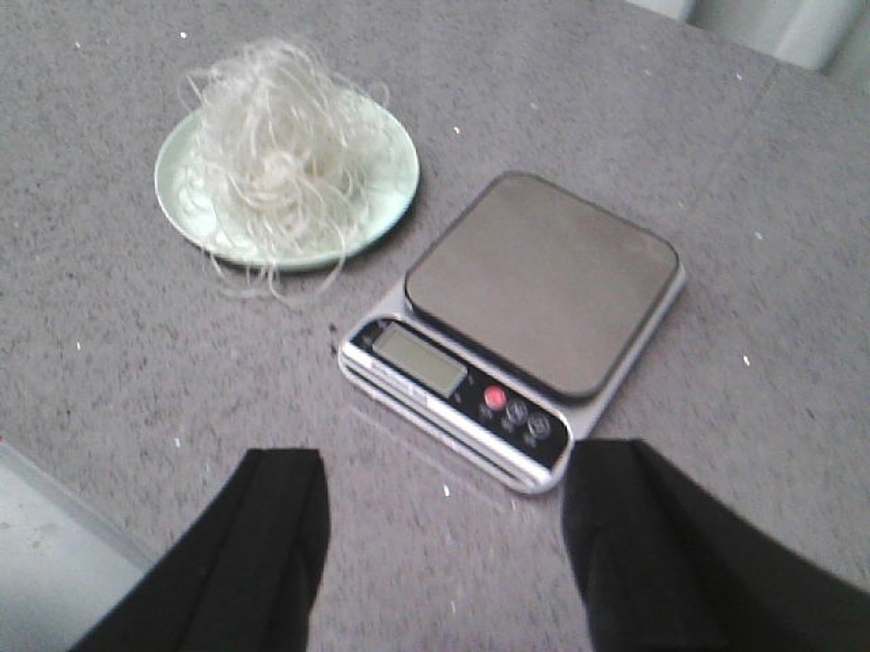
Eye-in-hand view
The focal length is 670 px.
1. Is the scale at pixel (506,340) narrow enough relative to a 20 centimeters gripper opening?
Yep
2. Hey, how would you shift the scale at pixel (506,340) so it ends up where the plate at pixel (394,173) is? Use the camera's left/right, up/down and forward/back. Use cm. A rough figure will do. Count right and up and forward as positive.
-7, 12, 11
